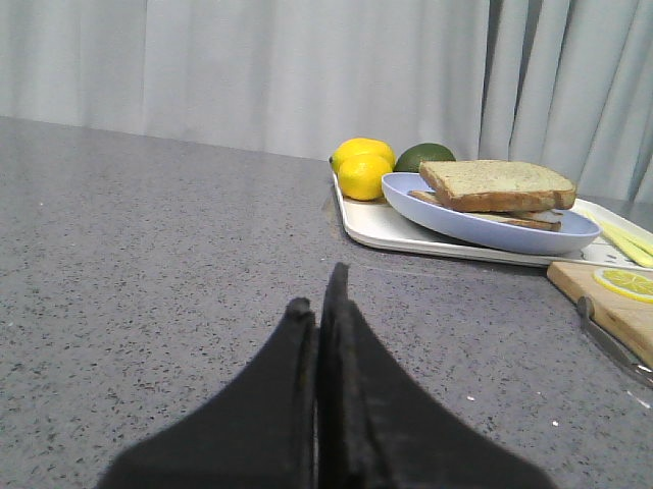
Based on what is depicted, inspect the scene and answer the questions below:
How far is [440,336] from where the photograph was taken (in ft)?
1.075

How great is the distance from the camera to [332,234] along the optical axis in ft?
1.563

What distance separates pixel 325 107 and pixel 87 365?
581 millimetres

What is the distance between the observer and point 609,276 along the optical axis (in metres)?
0.427

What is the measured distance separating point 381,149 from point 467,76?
0.223 m

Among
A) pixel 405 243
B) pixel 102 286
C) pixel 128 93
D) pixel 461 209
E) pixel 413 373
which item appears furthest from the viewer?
pixel 128 93

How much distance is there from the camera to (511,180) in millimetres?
517

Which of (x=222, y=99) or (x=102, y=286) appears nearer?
(x=102, y=286)

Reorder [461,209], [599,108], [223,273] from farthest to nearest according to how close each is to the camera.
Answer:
[599,108], [461,209], [223,273]

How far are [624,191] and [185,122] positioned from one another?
730 millimetres

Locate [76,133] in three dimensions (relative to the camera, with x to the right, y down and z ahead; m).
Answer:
(-0.355, -0.124, 0.713)

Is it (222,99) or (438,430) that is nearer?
(438,430)

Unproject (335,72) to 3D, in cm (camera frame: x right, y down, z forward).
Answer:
(1.2, -22.2, 74.6)

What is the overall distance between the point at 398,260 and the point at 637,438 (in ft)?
0.719

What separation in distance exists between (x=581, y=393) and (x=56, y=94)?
753mm

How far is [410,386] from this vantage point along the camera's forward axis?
0.269 ft

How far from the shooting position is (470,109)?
30.18 inches

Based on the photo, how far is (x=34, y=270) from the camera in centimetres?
33.3

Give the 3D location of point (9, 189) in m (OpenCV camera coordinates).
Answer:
(-0.294, -0.030, 0.466)

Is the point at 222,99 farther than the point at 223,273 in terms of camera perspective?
Yes

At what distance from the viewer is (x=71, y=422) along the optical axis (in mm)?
216

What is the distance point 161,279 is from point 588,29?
72.4cm

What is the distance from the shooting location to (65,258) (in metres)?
0.355
